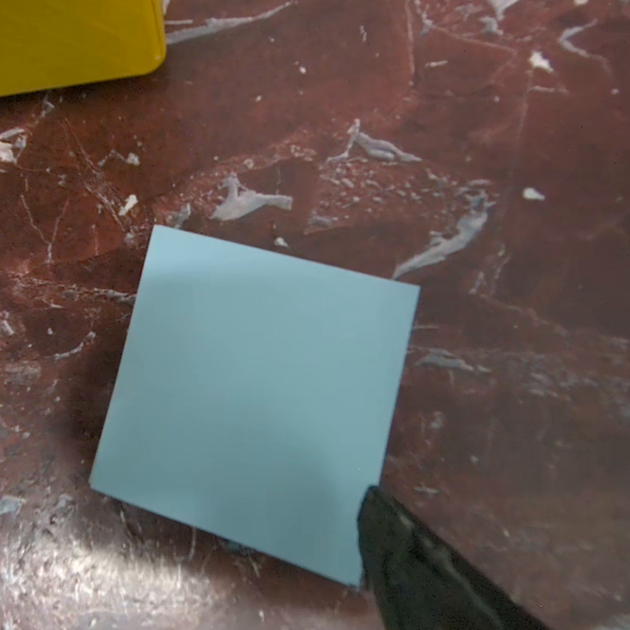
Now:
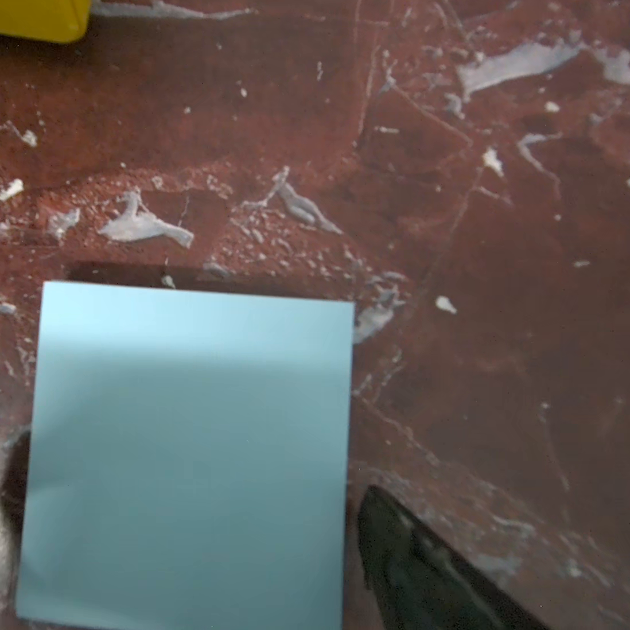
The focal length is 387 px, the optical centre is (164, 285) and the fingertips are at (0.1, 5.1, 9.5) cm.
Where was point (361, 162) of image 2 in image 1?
[421, 96]
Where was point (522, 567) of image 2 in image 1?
out of view
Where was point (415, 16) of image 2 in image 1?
out of view
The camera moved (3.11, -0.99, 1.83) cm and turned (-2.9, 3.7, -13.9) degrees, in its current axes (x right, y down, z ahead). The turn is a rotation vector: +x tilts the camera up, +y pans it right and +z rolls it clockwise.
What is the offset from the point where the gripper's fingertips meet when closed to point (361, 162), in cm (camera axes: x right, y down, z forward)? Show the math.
Match in image 1: (421, 96)
Lens distortion: small
Corrected for the turn = (421, 96) rotated by (2.9, -3.7, 13.9) degrees = (430, 144)
Parallax in x = 430 - 361 = 69 px
Pixels from centre = 430 - 164 = 266 px
Depth = (focal length * move right - pixels from centre * move ahead) / parallax = (387 * 3.11 - 266 * 1.83) / 69 = (1203.57 - 486.78) / 69 = 716.79 / 69 = 10.4 cm
Right of the camera ~ 5.3 cm
Down from the camera ~ -3.1 cm
From the fingertips = (right, down, depth) - fingertips = (5.3, -3.1, 10.4) - (0.1, 5.1, 9.5) = (5.2, -8.2, 0.9) cm
Between the fingers? no
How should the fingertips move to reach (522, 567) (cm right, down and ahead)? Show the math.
Match in image 1: out of view, so can't triangulate
Estimated depth ~ 9.9 cm
Right of the camera ~ 9.2 cm
Down from the camera ~ 6.7 cm
From the fingertips = (right, down, depth) - fingertips = (9.2, 6.7, 9.9) - (0.1, 5.1, 9.5) = (9.1, 1.6, 0.4) cm
Between the fingers? no
